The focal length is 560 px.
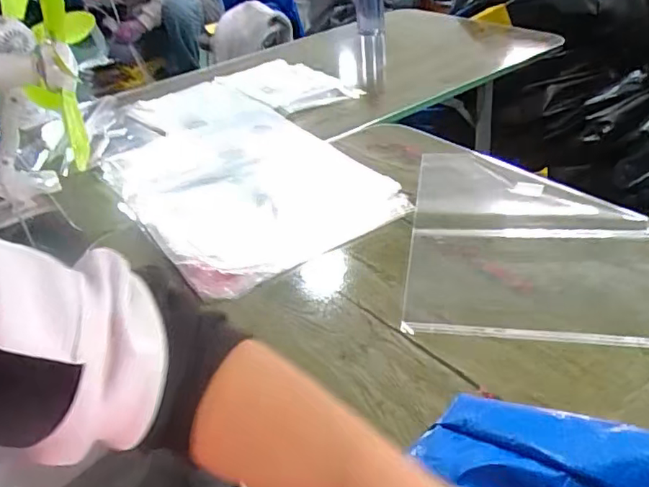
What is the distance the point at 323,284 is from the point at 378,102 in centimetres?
56.7

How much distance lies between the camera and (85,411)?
28.6 centimetres

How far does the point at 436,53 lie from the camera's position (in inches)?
49.19

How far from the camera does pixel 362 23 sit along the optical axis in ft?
5.08

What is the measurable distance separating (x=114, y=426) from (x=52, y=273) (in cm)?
8.7

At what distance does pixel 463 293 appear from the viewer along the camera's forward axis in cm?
62.8

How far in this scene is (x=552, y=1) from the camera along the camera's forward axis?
145.9 cm

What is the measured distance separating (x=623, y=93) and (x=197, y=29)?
141.9 cm

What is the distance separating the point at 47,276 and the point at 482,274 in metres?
0.49

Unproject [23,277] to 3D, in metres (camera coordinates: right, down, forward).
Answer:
(-0.144, 0.016, 0.275)

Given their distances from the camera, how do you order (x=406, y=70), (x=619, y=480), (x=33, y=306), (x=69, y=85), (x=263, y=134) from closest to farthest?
1. (x=33, y=306)
2. (x=619, y=480)
3. (x=69, y=85)
4. (x=263, y=134)
5. (x=406, y=70)

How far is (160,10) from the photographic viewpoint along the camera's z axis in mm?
2041

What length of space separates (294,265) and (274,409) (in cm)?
38.5

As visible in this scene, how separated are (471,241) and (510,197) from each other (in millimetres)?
118

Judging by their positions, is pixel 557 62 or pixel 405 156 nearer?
pixel 405 156

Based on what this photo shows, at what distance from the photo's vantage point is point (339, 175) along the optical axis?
840mm

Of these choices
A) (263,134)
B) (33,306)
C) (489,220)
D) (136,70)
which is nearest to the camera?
(33,306)

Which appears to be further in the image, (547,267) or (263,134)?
(263,134)

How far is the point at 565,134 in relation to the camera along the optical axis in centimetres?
145.6

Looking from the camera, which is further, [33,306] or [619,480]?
[619,480]

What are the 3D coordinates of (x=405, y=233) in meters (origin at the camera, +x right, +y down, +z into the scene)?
(0.107, -0.013, 0.741)

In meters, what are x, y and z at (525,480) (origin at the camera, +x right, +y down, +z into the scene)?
(0.119, 0.140, 0.331)

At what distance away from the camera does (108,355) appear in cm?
28.0
